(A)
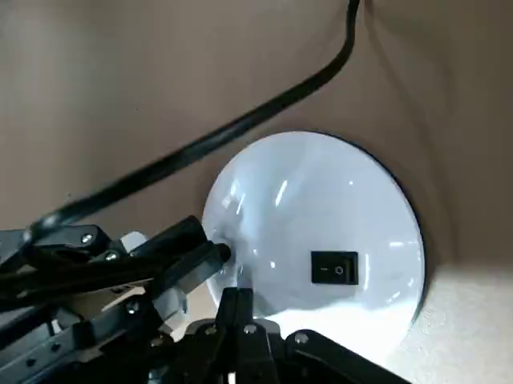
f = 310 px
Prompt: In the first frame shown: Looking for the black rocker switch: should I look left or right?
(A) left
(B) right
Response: (B) right

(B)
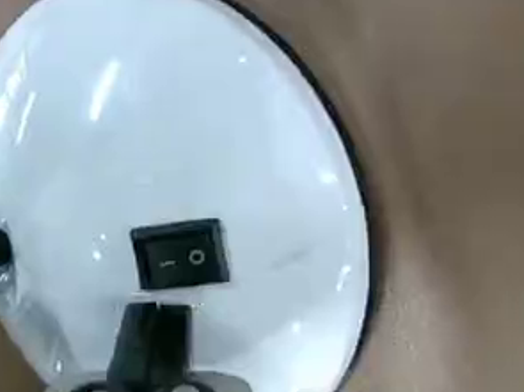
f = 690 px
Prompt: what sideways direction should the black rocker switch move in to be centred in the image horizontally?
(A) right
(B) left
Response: (A) right

